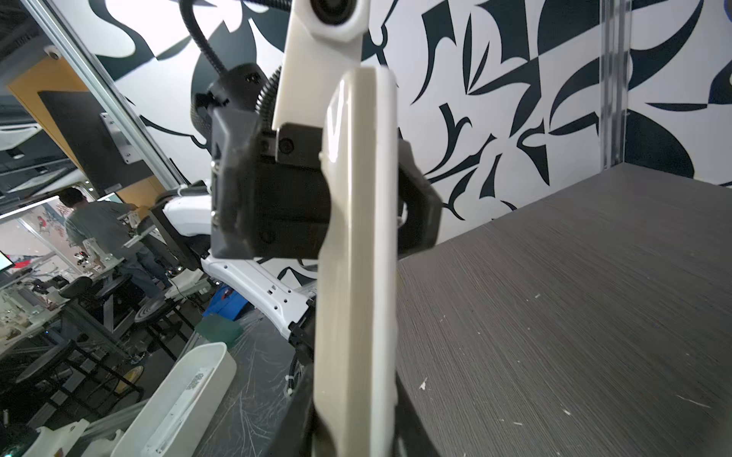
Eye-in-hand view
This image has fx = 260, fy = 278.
larger camera distance pixel (588,294) or pixel (324,416): pixel (588,294)
pixel (543,351) depth estimate: 37.5 centimetres
pixel (83,108) depth (from camera): 57.8 centimetres
